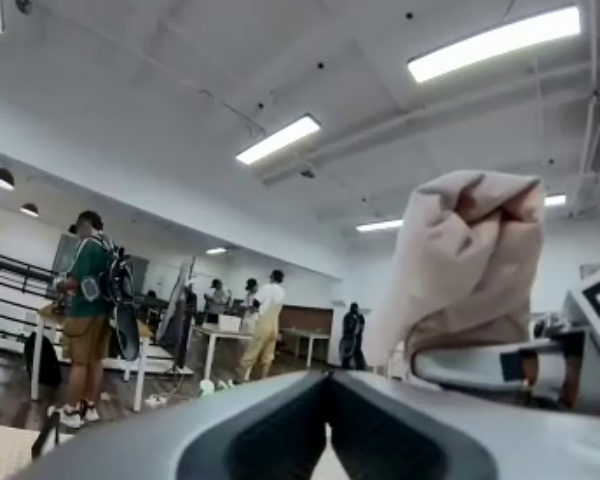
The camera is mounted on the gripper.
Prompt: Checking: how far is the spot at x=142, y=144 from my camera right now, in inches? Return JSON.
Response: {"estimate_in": 125.4}

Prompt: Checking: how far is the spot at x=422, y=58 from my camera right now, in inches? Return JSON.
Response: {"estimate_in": 54.9}

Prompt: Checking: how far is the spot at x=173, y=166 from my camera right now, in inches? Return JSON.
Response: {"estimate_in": 137.4}

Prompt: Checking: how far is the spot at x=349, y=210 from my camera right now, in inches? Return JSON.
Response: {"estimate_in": 197.7}

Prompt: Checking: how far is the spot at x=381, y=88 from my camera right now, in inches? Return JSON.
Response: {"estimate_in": 99.5}

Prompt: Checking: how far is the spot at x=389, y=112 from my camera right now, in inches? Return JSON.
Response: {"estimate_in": 110.5}

